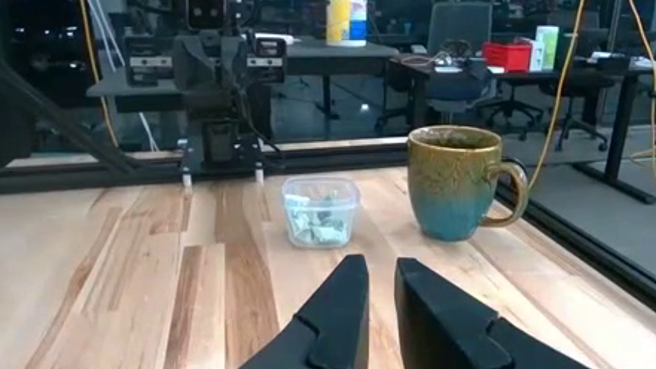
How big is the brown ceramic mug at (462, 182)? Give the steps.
Physical size: about 12.5 cm
Edges: (408, 184), (528, 181)
Apparent size = sqrt((528 - 408)^2 + (184 - 181)^2) = 120 px
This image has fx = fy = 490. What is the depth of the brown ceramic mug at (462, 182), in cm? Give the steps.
Distance = focal length * physical size / apparent size = 490 * 12.5 / 120 = 51.0 cm
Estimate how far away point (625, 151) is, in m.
3.72
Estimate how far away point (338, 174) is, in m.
0.77
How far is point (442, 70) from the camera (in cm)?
249.4
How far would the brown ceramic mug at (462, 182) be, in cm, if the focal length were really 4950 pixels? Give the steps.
Distance = focal length * physical size / apparent size = 4950 * 12.5 / 120 = 515.6 cm
